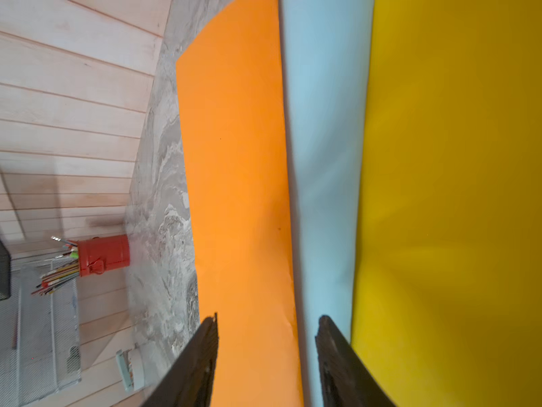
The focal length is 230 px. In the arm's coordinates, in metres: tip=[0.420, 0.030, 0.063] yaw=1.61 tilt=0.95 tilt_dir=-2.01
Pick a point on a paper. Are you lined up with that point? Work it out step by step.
Paper: at (237, 169)
Going straight down, the gripper lands at: (331, 299)
Offset right in the image ~ -0.065 m
Offset up in the image ~ 0.066 m
Image right, in the arm's axes = (cos(yaw), sin(yaw)) = (cos(1.61), sin(1.61)) = (-0.039, 0.999)
Image up, in the arm's axes = (-sin(yaw), cos(yaw)) = (-0.999, -0.039)
Move = offset right * image right + offset up * image up = -0.065 * (-0.039, 0.999) + 0.066 * (-0.999, -0.039) = (-0.063, -0.068) m
Target = tip + move = (0.420, 0.030) + (-0.063, -0.068) = (0.357, -0.038) m
Distance to move = sqrt((-0.063)**2 + (-0.068)**2) = 0.093 m
Lined up (within 0.02 m)? 0.093 >= 0.02, so no
